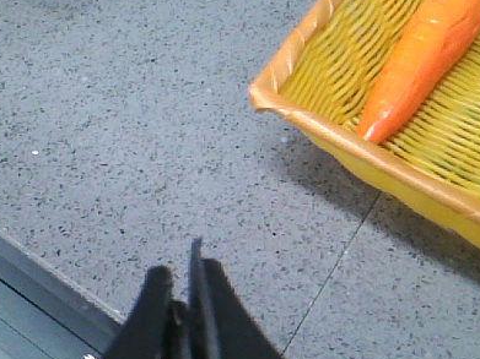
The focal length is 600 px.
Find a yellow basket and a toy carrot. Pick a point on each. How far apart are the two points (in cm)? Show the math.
Yellow basket: at (479, 163), depth ≈ 33.6 cm
Toy carrot: at (446, 22), depth ≈ 35.3 cm
Gap across the image ≈ 8.2 cm
Depth gap = 35.3 − 33.6 = 1.7 cm
Straight-line distance = √(gap across the image² + depth gap²) = √(8.2² + 1.7²) = 8.4 cm
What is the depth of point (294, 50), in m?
0.308
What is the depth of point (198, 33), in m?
0.413
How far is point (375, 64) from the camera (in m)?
0.361
